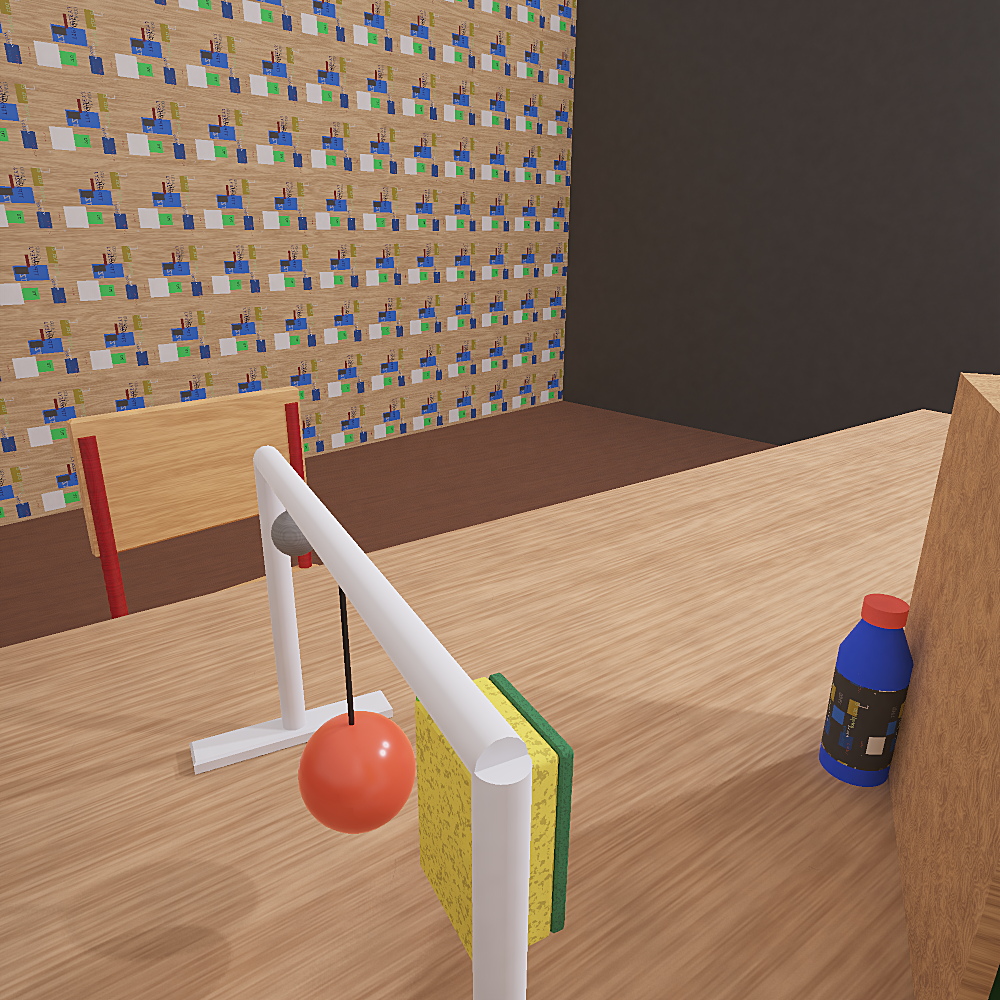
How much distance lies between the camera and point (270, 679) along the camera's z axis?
695 millimetres

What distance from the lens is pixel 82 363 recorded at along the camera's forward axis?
3.09 meters

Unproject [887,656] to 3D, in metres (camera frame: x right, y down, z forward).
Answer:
(0.278, 0.112, 0.532)

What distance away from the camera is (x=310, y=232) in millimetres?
3663

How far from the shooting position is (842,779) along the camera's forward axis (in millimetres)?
571

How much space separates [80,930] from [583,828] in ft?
1.05

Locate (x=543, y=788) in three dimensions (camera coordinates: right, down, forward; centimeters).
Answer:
(1.6, 10.3, 26.6)

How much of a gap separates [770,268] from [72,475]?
3611 mm

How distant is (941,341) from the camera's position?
3551 millimetres

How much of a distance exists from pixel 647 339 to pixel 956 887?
180.14 inches

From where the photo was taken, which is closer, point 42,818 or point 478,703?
point 478,703

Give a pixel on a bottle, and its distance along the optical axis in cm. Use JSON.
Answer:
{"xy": [868, 694], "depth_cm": 54.1}

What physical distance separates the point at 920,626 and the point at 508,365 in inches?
175.06

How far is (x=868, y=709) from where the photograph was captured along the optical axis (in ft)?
1.79

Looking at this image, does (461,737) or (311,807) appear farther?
(311,807)

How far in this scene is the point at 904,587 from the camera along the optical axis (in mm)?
885

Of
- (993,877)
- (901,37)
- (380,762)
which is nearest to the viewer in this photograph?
(993,877)

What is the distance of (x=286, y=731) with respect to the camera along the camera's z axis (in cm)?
60.4
